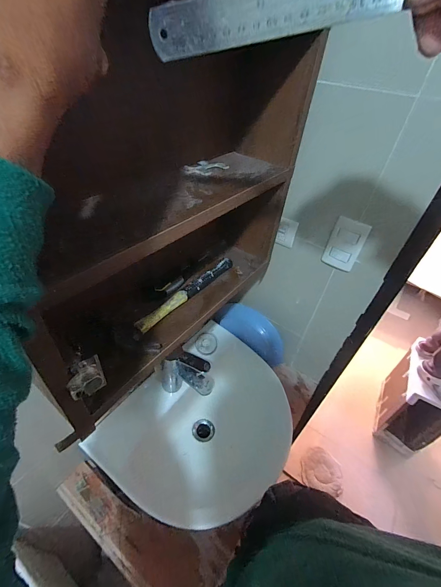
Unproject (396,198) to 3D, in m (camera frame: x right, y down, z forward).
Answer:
(0.326, -0.177, 0.513)

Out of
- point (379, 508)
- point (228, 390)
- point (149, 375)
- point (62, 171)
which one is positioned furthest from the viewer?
point (379, 508)

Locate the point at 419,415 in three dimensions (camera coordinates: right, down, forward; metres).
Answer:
(0.874, 0.536, 1.215)

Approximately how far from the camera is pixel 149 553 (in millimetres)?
546

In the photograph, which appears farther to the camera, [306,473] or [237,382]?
[306,473]

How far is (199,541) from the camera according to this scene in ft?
1.849

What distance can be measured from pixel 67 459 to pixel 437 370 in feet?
4.395

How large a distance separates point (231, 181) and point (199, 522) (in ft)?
1.987

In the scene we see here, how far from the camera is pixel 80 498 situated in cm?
60.3

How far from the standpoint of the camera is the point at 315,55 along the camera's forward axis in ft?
1.310

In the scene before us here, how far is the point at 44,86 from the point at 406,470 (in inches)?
66.68

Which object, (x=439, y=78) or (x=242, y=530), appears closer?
(x=439, y=78)

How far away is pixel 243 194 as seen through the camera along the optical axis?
0.398 m

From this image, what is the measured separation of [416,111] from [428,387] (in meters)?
1.150

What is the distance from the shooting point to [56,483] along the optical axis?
617 mm

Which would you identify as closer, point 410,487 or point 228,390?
point 228,390

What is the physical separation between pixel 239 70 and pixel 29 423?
2.442ft

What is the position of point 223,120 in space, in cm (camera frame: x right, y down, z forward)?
(0.5, -29.7, 47.5)

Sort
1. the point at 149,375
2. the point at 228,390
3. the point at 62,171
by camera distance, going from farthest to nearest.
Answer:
the point at 228,390 > the point at 149,375 > the point at 62,171

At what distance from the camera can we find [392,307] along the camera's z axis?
2223 mm

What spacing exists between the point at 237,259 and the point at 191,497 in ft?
1.721

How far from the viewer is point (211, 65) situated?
418 millimetres

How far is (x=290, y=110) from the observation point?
45.0 centimetres
